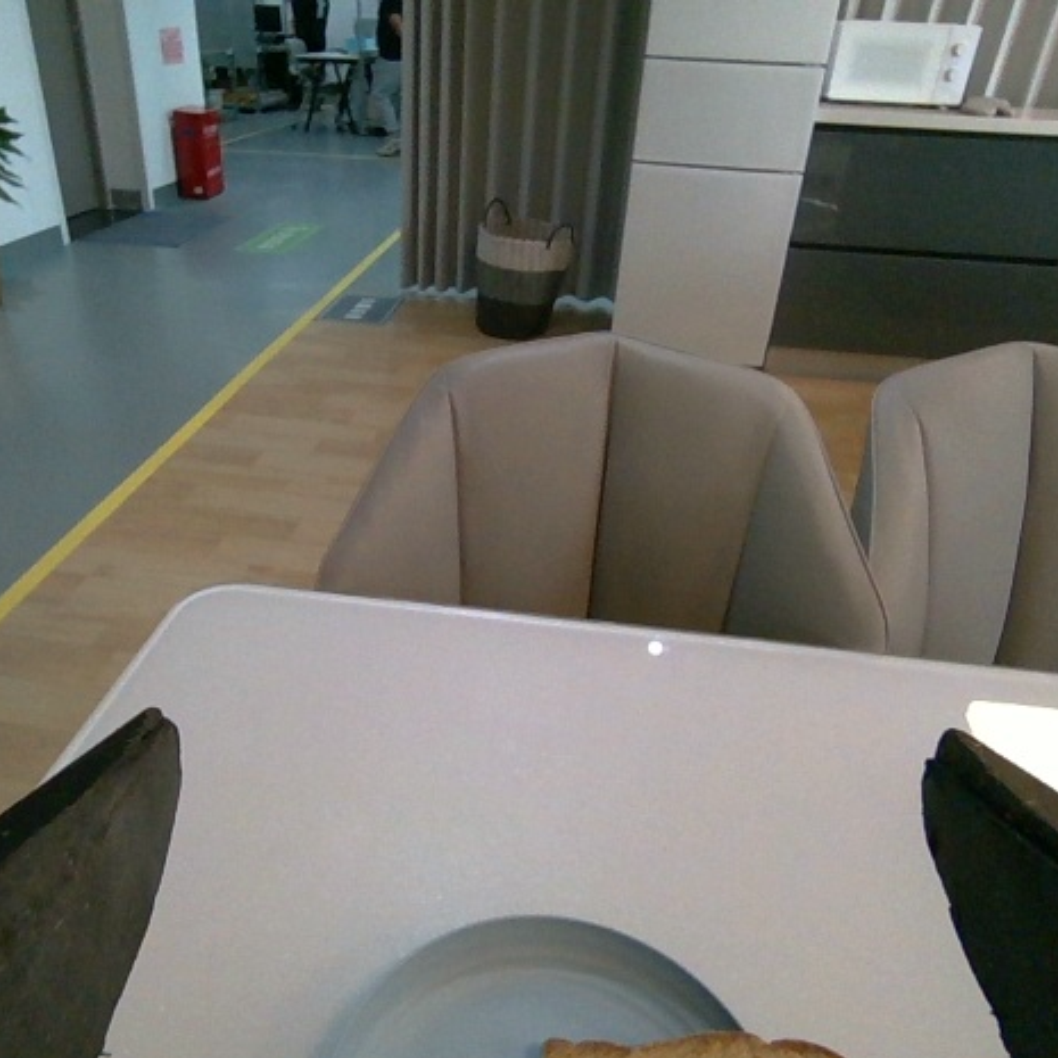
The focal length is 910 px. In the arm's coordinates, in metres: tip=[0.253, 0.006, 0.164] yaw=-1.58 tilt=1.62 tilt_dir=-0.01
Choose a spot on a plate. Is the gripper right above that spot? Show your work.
Plate: at (453, 1013)
Going straight down, the gripper lands: below the picture
Offset right in the picture ≈ -0.003 m
Offset up in the picture ≈ 0.206 m
Picture right, in the arm's axes = (cos(yaw), sin(yaw)) = (cos(-1.58), sin(-1.58)) = (-0.009, -1.000)
Picture up, in the arm's axes = (-sin(yaw), cos(yaw)) = (1.000, -0.009)
Move = offset right * picture right + offset up * picture up = -0.003 * (-0.009, -1.000) + 0.206 * (1.000, -0.009) = (0.206, 0.001) m
Goal = tip + move = (0.253, 0.006) + (0.206, 0.001) = (0.459, 0.007) m
Distance to move = sqrt(0.206^2 + 0.001^2) = 0.206 m
Lined up (within 0.02 m)? 0.206 >= 0.02, so no
